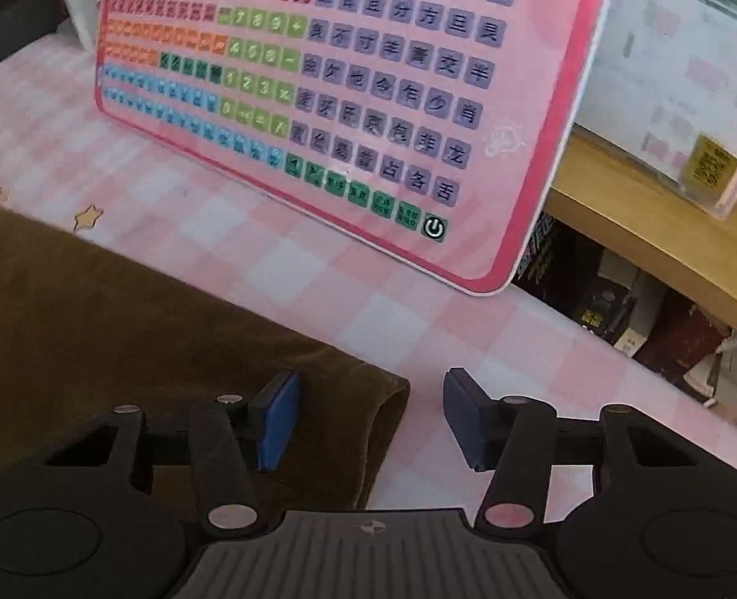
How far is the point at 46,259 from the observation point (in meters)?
0.198

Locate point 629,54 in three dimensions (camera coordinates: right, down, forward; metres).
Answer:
(0.098, -0.089, 0.138)

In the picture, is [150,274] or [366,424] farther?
[150,274]

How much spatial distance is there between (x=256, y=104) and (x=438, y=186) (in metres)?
0.098

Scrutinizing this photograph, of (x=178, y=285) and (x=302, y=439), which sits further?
(x=178, y=285)

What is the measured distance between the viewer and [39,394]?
6.37 inches

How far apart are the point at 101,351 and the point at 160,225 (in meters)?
0.077

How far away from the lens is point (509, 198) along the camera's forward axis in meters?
0.159

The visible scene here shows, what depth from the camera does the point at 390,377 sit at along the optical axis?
0.157m

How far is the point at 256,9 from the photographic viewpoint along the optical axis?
183 millimetres

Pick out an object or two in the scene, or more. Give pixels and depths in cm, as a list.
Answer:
- pink toy keyboard board (361, 57): 16.7 cm
- wooden bookshelf (732, 252): 14.6 cm

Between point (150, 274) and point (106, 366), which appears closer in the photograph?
point (106, 366)

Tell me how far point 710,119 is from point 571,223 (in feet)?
0.234

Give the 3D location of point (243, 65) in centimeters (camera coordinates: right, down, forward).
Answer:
(-6.0, -11.0, 19.9)

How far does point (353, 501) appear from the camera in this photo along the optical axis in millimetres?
136

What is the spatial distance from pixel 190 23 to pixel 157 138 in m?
0.076

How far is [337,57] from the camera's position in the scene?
0.172 m

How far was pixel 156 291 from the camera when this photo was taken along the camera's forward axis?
186 millimetres
